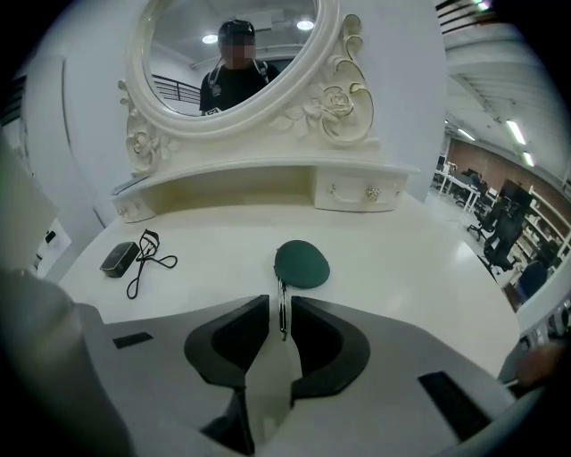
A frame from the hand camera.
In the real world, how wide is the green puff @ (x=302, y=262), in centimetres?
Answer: 5.3 centimetres
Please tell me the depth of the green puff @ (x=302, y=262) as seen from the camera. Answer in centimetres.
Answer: 12.5 centimetres
